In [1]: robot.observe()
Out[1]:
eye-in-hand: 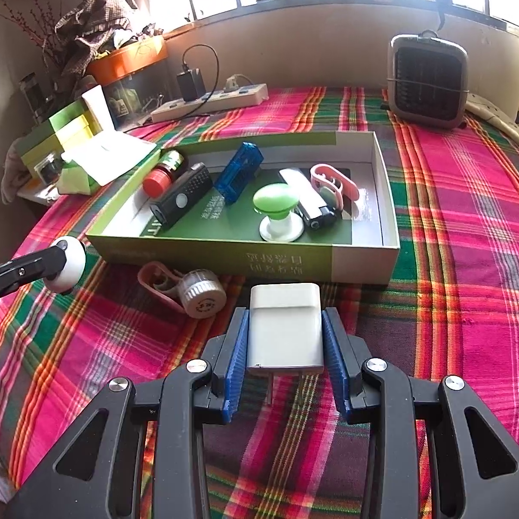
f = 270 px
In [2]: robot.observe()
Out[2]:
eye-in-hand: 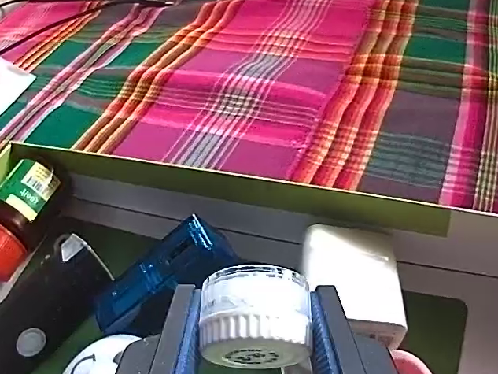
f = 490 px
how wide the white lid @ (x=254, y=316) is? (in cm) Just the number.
2.6
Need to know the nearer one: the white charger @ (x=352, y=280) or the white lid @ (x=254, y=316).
white lid
